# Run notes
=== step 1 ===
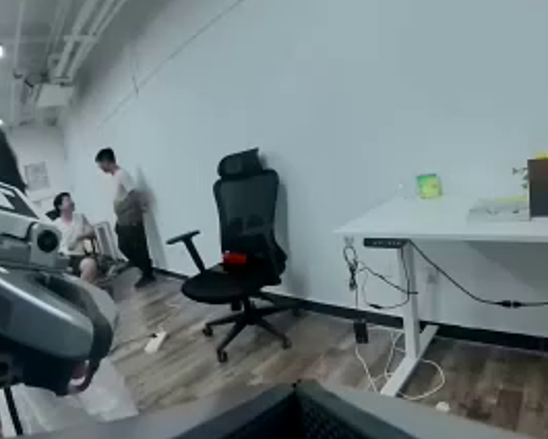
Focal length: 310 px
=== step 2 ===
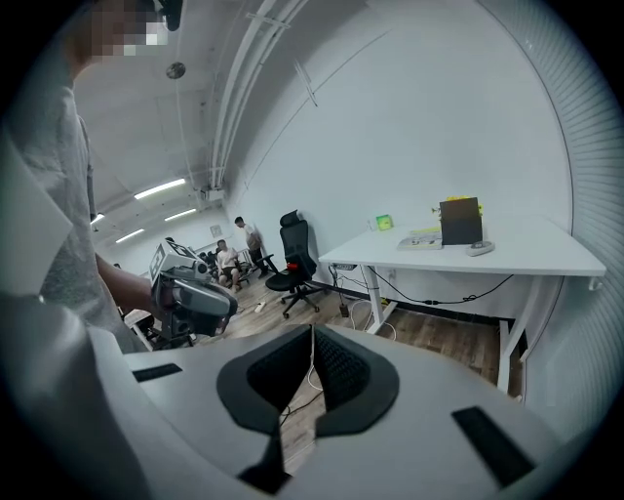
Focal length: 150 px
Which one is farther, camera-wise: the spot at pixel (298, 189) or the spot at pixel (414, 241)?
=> The spot at pixel (298, 189) is deeper.
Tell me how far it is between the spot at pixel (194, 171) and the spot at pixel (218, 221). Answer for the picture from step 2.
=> roughly 204 cm
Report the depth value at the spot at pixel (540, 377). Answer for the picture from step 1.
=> It's about 94 cm away.
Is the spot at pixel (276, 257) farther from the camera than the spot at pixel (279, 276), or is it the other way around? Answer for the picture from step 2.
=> Farther: the spot at pixel (276, 257)
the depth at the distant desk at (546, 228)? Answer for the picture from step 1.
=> Depth: 63 cm.
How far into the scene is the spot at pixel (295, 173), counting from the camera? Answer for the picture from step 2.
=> Looks like 161 cm.
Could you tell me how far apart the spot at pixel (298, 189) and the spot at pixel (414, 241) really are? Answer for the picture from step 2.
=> My estimate is 146 cm.
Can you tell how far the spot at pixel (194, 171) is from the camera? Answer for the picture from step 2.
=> The camera is 295 cm from the spot at pixel (194, 171).
